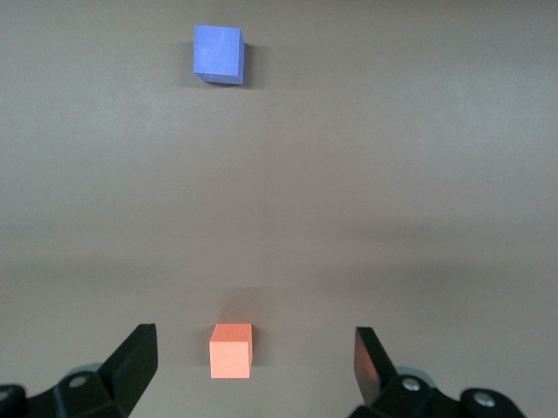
Input: Estimate the straight-line distance from the gripper tips to the small sky-blue matte foam cube at column 218, row 45.
[A] 5 cm
[B] 20 cm
[C] 40 cm
[D] 10 cm
Output: C
Input: What left/right and up/down correction puts the orange block at column 231, row 339 dead ahead of the jaws?
[A] 6 cm to the right and 19 cm up
[B] 6 cm to the right and 19 cm down
[C] 6 cm to the left and 19 cm up
[D] 6 cm to the left and 19 cm down
Output: D
Input: Would the gripper still be short of the orange block at column 231, row 339 after advancing 20 cm in the direction it points?
[A] Yes
[B] No
Output: A
